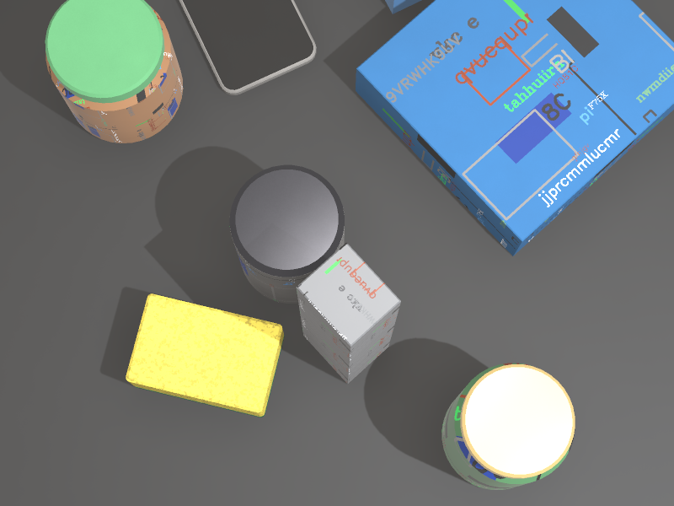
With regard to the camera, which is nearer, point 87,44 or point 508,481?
point 508,481

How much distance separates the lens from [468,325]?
3.238ft

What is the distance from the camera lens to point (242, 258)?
2.950 feet

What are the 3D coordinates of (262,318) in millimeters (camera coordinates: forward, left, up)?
(988, 53, -46)

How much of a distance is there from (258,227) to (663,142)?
12.65 inches

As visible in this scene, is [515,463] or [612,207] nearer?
[515,463]

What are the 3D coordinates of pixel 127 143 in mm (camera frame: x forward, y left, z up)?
(1014, 153, 80)

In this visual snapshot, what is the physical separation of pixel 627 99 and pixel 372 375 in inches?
10.32

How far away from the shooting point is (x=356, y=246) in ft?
3.275

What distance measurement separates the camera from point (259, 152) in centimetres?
101.2

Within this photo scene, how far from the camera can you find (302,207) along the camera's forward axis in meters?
0.891

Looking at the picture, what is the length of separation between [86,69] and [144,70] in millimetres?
38

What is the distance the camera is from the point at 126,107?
932 mm

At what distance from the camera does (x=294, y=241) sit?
2.908 ft

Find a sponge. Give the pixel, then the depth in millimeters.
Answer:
(205, 355), 941 millimeters

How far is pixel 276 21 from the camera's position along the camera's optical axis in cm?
102.4

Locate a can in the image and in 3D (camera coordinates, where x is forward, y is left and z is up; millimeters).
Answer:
(286,228), at (888, 33, 15)

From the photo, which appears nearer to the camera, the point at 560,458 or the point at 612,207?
the point at 560,458

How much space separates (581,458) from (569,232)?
16.1cm
